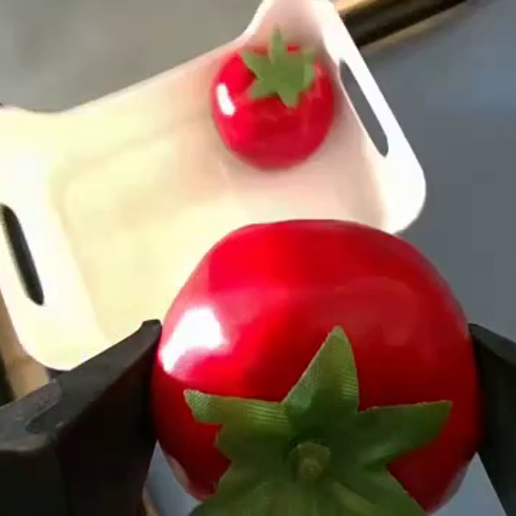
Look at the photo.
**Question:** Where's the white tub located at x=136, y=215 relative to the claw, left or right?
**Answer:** Left.

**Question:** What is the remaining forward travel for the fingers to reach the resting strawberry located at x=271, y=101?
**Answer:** Around 157 mm.

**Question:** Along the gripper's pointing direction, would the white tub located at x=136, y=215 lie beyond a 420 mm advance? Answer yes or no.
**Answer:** No.

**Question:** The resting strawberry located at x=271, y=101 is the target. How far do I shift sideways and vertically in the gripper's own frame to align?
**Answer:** 9 mm to the left / 52 mm up.

